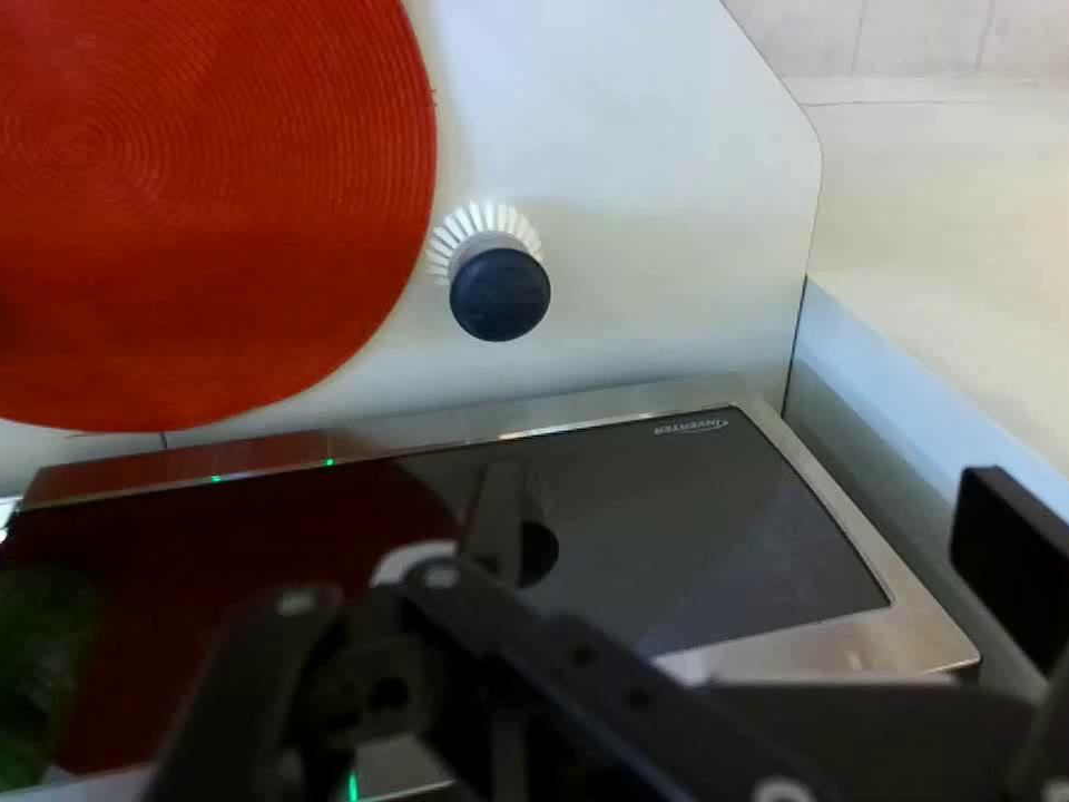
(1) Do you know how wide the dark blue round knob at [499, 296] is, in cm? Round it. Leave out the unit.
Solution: 6
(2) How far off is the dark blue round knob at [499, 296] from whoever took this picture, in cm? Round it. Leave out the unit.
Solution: 46
